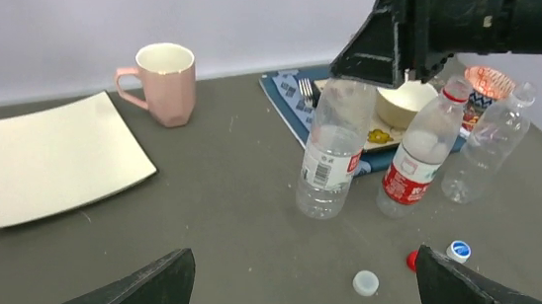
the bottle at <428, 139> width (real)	62 mm
